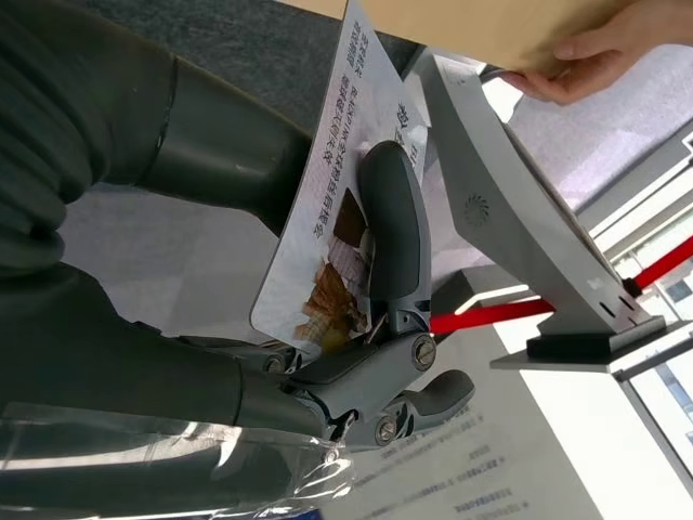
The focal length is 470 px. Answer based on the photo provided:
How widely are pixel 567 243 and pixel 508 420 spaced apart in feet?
7.253

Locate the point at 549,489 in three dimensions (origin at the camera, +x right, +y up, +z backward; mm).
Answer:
(1276, -1441, -2791)

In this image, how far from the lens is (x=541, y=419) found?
2877 millimetres

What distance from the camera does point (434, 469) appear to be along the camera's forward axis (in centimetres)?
348.4

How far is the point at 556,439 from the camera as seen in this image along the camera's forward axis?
2.779 meters

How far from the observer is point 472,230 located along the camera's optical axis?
4.381ft

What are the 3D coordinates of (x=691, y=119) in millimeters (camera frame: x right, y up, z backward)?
(2181, 890, -2755)

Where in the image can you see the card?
(331,217)

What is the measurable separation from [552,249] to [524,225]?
96 mm

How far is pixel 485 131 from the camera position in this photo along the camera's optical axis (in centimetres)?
139.0

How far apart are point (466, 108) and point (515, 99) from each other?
25.01 inches

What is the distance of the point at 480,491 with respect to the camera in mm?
3162

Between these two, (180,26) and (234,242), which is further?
(234,242)

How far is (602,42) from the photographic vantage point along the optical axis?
17.78 inches

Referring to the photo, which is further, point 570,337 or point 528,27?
point 570,337

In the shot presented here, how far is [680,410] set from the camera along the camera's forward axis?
325.8cm

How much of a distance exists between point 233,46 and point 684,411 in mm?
3844

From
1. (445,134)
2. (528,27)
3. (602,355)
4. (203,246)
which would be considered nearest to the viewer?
(528,27)
